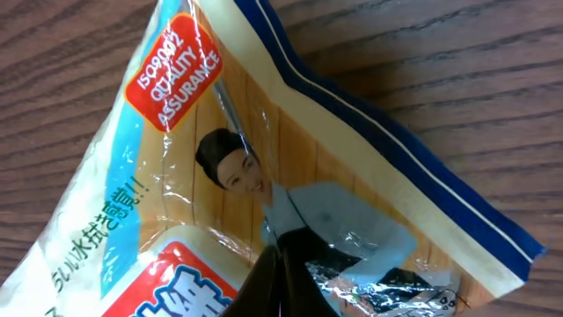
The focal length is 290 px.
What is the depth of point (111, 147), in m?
0.105
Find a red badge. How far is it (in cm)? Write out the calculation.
Pixel: (182, 64)
Opposite edges: (139, 111), (207, 34)
Size in the image = sqrt((207 - 139)^2 + (111 - 34)^2) = 103 px
True size ≈ 3.6 cm
Distance = focal length * true size / size in the image = 290 * 3.6 / 103 = 10.1 cm
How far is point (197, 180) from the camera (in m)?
0.101
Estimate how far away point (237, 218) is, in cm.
10.1
